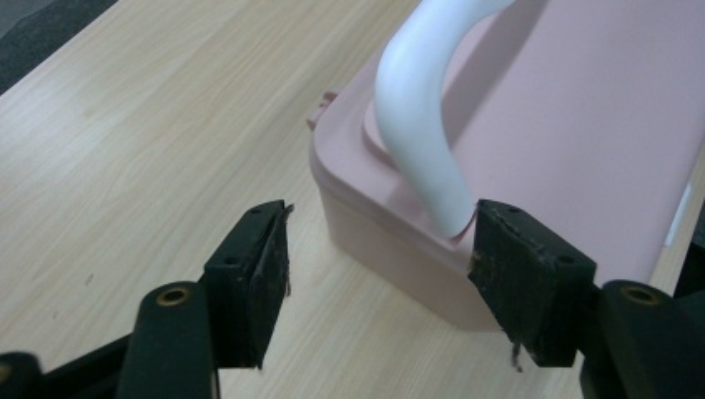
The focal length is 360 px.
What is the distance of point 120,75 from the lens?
356mm

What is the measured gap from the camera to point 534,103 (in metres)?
0.180

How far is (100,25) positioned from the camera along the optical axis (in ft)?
1.240

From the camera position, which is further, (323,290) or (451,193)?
(323,290)

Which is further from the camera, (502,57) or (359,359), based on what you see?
(359,359)

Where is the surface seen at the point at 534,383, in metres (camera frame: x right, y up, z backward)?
(0.133, -0.134, -0.261)

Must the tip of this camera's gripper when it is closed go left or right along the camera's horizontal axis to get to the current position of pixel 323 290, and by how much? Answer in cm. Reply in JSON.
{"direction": "left", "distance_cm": 3.3}

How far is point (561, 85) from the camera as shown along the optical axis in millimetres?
184

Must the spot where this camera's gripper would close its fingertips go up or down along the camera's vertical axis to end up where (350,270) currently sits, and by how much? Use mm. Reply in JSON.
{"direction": "down", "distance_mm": 49}

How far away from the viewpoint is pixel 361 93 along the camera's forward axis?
0.195 metres

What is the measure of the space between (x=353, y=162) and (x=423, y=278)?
97mm

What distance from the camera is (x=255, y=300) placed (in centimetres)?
7.3

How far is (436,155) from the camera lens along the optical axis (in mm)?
124

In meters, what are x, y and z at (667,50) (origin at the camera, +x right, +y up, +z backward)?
(0.168, 0.080, -0.192)

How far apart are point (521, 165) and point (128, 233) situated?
299 millimetres

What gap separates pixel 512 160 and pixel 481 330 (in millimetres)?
142

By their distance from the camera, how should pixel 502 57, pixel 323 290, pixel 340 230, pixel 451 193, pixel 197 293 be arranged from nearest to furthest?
pixel 197 293
pixel 451 193
pixel 502 57
pixel 340 230
pixel 323 290

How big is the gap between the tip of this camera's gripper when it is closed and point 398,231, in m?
0.068

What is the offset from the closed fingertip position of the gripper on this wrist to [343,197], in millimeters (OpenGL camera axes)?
(-14, 9, -73)

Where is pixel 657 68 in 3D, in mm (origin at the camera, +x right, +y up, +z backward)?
(160, 69, -188)

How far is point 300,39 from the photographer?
1.229ft

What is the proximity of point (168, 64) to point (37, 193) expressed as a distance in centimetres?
16.6

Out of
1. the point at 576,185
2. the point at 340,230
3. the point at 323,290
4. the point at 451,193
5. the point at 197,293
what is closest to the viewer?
the point at 197,293

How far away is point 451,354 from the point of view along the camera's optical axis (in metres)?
0.268

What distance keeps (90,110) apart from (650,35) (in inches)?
17.20

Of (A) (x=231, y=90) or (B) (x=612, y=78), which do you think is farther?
(A) (x=231, y=90)

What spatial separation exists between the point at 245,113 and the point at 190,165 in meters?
0.069
